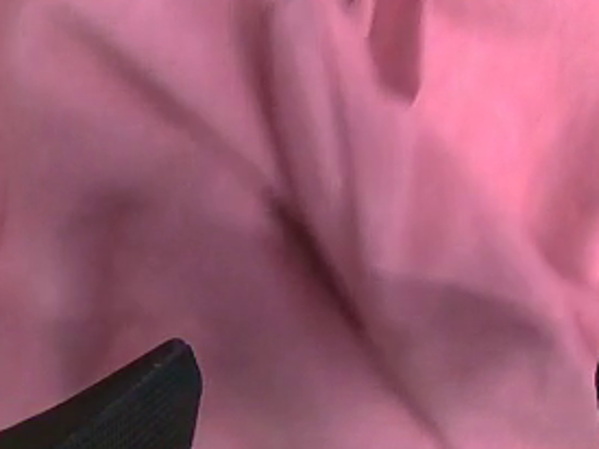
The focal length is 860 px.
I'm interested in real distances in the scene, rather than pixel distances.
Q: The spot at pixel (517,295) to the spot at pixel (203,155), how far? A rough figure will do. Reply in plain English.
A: It comes to 70 mm.
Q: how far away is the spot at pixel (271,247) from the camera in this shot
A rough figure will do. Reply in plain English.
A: It's roughly 179 mm from the lens.
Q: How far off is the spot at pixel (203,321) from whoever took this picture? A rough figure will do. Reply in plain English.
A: The camera is 181 mm from the spot at pixel (203,321).
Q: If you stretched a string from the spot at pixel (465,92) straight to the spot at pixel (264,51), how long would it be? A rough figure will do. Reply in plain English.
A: About 50 mm.
